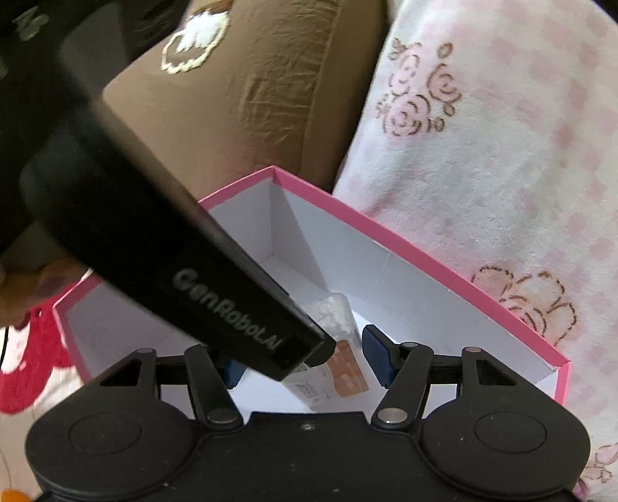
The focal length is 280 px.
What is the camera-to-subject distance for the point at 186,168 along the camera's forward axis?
1.064ft

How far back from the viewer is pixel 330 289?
0.266m

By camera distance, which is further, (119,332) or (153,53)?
(153,53)

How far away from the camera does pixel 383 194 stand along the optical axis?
7.99 inches

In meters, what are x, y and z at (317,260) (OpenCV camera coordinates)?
(0.010, -0.006, 0.256)

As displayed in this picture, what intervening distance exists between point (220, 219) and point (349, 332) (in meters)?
0.116

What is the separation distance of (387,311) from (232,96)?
23.9 cm

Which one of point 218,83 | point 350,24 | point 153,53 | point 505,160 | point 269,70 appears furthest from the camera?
point 153,53

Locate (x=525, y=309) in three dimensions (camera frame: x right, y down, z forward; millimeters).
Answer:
(148, 29, 151)

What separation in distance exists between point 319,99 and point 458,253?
0.508 feet

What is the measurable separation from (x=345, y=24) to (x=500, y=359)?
0.271 m

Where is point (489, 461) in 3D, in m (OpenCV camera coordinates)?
(0.034, 0.036, 0.036)

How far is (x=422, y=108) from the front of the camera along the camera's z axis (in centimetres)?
15.6

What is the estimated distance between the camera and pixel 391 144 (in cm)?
18.5

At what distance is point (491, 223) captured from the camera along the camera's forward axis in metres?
0.151

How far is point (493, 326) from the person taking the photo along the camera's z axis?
15.4 centimetres

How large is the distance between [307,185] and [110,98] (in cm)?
47.9

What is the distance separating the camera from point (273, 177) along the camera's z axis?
205 mm

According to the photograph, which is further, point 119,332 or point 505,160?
point 119,332

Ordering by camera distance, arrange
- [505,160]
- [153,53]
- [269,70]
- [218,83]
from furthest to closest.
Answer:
[153,53] → [218,83] → [269,70] → [505,160]

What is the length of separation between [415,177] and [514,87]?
0.093 m

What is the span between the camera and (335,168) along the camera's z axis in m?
0.237

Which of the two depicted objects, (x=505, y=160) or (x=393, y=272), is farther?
(x=393, y=272)
